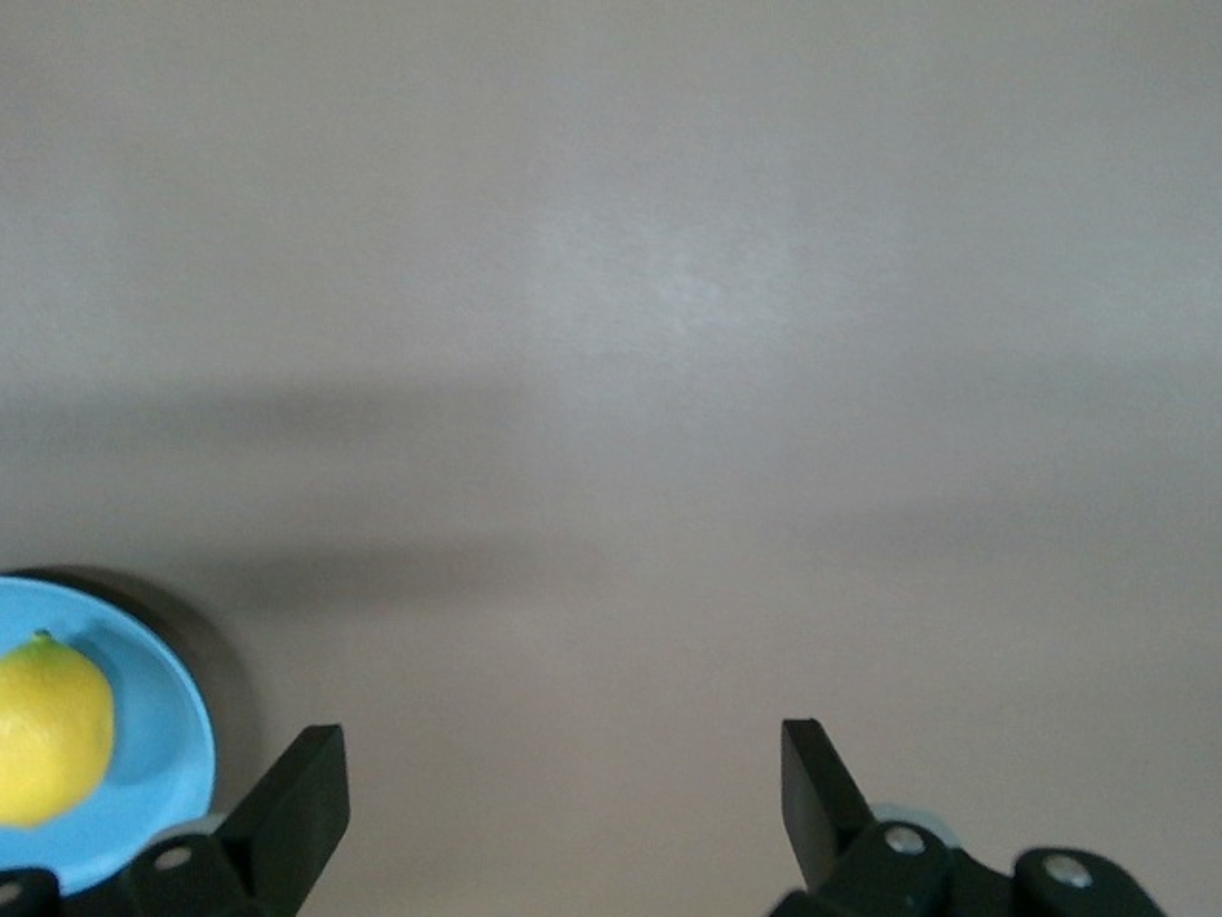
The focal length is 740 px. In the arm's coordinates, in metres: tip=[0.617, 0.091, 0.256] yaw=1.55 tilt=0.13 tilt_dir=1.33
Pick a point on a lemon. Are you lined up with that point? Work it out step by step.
Lemon: pixel (58, 702)
Where the gripper would land: (531, 501)
Gap right in the image ~ -0.228 m
Gap up in the image ~ -0.080 m
Image right, in the arm's axes = (cos(yaw), sin(yaw)) = (cos(1.55), sin(1.55)) = (0.021, 1.000)
Image up, in the arm's axes = (-sin(yaw), cos(yaw)) = (-1.000, 0.021)
Move = gap right * image right + gap up * image up = -0.228 * (0.021, 1.000) + (-0.080) * (-1.000, 0.021) = (0.075, -0.230) m
Goal = tip + move = (0.617, 0.091) + (0.075, -0.230) = (0.692, -0.139) m
Length of the move = sqrt(0.075**2 + (-0.230)**2) = 0.242 m
Lined up (within 0.02 m)? 0.242 >= 0.02, so no
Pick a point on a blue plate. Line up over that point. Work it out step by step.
Blue plate: pixel (159, 782)
Where the gripper would land: (531, 501)
Gap right in the image ~ -0.207 m
Gap up in the image ~ -0.146 m
Image right, in the arm's axes = (cos(yaw), sin(yaw)) = (cos(1.55), sin(1.55)) = (0.021, 1.000)
Image up, in the arm's axes = (-sin(yaw), cos(yaw)) = (-1.000, 0.021)
Move = gap right * image right + gap up * image up = -0.207 * (0.021, 1.000) + (-0.146) * (-1.000, 0.021) = (0.142, -0.210) m
Goal = tip + move = (0.617, 0.091) + (0.142, -0.210) = (0.759, -0.119) m
Length of the move = sqrt(0.142**2 + (-0.210)**2) = 0.254 m
Lined up already (within 0.02 m)? 0.254 >= 0.02, so no
